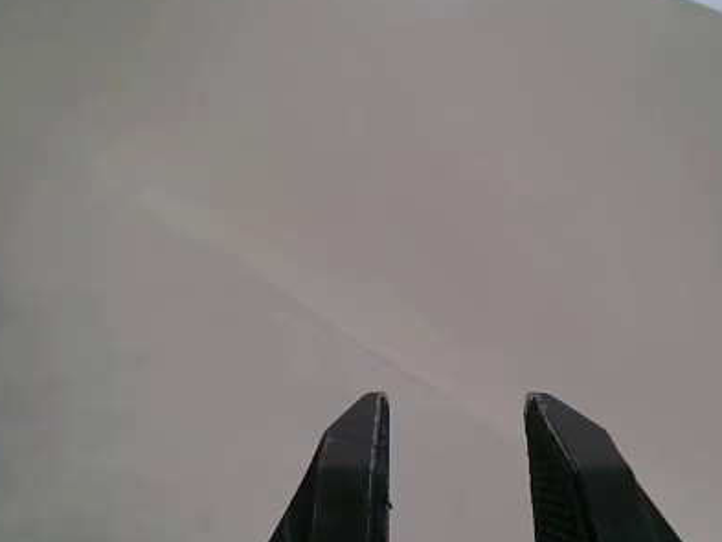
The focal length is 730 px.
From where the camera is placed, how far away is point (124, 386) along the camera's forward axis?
255 millimetres

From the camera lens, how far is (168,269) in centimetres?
29.8

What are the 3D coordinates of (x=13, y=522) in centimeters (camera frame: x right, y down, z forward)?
(-10.5, 7.6, 21.8)

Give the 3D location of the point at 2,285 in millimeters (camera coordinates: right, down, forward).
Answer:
(-136, 6, 279)

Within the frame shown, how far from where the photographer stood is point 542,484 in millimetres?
88

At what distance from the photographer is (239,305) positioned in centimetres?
28.9

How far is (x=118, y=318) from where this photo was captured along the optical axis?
276 mm

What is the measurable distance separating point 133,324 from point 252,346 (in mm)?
46

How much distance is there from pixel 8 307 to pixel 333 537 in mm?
239

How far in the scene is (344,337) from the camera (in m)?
0.282

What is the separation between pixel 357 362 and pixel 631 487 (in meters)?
0.198

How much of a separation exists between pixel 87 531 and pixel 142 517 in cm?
1.6

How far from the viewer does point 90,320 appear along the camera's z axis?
10.77 inches

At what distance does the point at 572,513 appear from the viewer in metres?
0.075

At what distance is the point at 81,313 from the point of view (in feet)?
0.902

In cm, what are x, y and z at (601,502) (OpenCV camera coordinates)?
(2.5, 2.4, 7.4)
